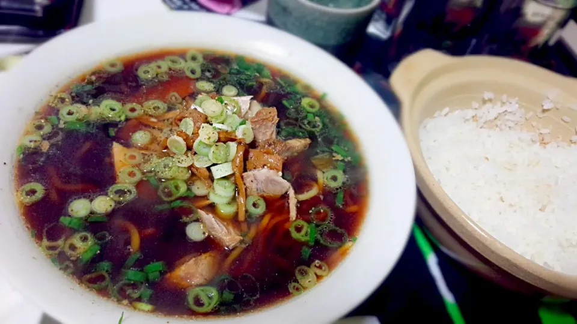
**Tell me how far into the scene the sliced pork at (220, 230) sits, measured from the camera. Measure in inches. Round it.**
About 11 in

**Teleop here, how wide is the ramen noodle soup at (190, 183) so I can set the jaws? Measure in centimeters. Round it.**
About 20 cm

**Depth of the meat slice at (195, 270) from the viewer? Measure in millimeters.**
About 270 mm

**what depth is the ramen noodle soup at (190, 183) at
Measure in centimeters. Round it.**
About 30 cm

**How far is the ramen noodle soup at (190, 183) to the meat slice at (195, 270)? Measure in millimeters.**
About 55 mm

